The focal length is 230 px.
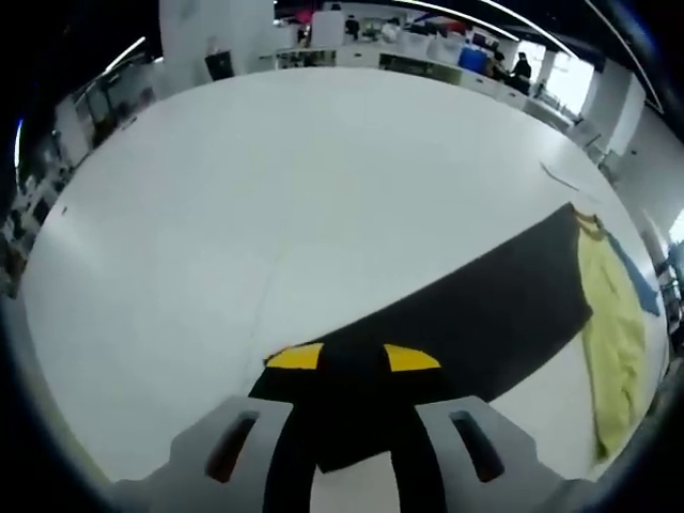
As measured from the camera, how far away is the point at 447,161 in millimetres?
273

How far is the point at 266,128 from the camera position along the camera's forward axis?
309mm

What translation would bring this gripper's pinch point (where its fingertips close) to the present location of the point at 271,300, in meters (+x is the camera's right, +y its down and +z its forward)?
(-0.054, -0.014, 0.029)

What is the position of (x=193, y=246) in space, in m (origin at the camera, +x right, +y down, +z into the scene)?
(-0.148, -0.004, 0.175)

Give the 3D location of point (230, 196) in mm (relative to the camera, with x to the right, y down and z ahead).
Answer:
(-130, -59, 214)

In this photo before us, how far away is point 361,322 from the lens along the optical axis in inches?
5.75

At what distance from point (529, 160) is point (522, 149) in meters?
0.052

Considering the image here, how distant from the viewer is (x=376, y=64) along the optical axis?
1.513 metres

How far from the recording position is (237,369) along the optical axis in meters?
0.122

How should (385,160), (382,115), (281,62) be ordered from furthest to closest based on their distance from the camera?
(281,62) > (382,115) > (385,160)

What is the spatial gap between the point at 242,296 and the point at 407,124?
357 mm

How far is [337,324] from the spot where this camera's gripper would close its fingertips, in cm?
2.3

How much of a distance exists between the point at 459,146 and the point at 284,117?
0.299 meters

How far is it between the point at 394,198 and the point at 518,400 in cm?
21.9

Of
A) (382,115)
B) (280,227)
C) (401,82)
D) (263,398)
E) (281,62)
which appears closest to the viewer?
(263,398)

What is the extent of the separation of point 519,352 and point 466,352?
5.5 cm

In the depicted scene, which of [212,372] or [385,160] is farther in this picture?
[385,160]

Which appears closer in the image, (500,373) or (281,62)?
(500,373)

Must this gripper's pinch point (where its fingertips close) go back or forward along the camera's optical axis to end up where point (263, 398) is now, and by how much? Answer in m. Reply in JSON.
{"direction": "back", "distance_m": 0.061}

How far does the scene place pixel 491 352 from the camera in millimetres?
131

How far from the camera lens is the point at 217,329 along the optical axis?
0.446 feet

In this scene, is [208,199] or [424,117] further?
[424,117]

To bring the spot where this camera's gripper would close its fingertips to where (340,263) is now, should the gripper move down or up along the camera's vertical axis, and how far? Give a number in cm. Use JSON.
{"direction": "up", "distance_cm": 4.1}

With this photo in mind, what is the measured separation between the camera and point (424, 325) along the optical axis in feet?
0.475

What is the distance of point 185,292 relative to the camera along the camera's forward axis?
0.149 meters

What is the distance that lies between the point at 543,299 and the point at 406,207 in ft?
0.553

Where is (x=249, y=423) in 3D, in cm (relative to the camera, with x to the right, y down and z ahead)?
(-3.3, 5.6, 5.2)
